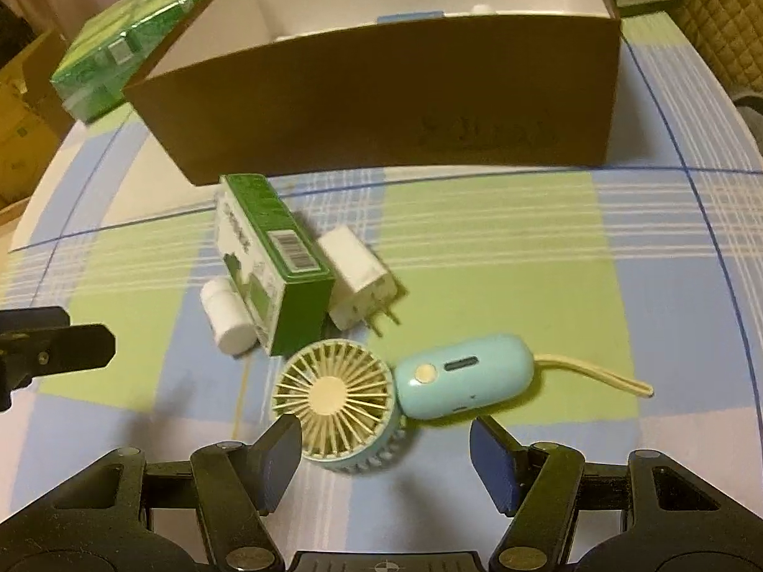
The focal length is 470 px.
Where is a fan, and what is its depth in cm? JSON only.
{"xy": [337, 387], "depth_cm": 22.1}
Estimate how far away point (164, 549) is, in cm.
5.5
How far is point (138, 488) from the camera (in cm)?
7.1
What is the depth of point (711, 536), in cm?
5.3
